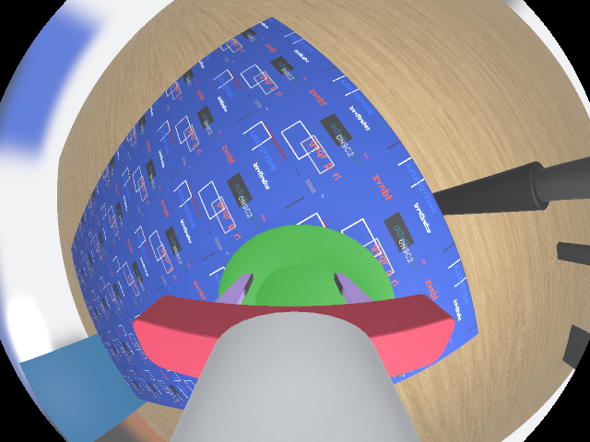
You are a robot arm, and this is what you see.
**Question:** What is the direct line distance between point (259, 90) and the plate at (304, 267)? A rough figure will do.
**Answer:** 0.28 metres.

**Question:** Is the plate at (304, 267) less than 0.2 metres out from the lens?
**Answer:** No.

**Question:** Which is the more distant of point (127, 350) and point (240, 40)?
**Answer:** Point (127, 350).

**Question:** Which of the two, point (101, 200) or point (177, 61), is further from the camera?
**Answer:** Point (177, 61).

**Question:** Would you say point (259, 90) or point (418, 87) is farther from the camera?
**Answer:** Point (418, 87).

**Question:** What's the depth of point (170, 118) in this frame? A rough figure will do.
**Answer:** 0.31 metres.

